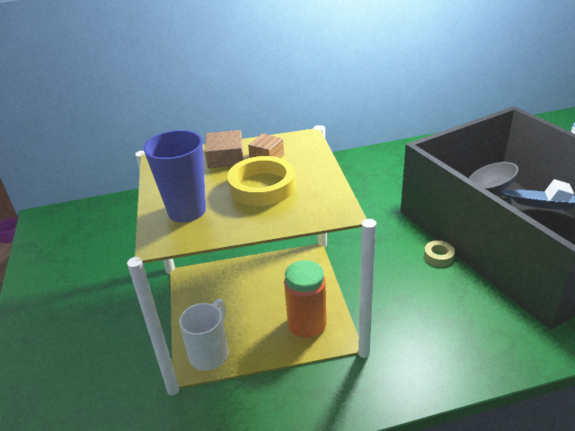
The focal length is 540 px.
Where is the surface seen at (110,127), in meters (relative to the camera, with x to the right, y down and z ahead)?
(-0.402, -0.201, 1.232)

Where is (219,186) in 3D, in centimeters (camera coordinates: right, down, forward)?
(-10.3, -4.5, 82.8)

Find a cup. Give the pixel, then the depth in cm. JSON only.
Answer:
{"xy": [179, 172], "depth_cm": 70.1}

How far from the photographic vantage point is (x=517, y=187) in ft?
4.07

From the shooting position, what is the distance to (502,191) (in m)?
1.10

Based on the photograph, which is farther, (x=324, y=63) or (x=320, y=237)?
(x=324, y=63)

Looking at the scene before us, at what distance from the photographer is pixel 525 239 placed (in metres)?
0.89

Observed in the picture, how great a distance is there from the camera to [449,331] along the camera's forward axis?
0.92m

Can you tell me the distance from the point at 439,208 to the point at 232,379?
0.52 m

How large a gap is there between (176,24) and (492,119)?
70.4 centimetres

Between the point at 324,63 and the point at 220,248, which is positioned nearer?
the point at 220,248

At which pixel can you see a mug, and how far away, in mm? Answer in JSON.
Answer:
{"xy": [208, 343], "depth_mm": 841}

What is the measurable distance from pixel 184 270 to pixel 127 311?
135 millimetres

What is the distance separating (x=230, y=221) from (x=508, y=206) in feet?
1.56

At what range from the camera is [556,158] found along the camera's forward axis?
1.13m

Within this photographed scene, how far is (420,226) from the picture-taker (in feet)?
3.77

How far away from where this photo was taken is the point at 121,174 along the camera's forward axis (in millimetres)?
1307

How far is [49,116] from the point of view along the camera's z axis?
3.884 ft

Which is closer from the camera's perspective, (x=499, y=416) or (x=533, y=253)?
(x=533, y=253)

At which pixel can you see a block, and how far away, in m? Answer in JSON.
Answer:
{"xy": [266, 146], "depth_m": 0.853}
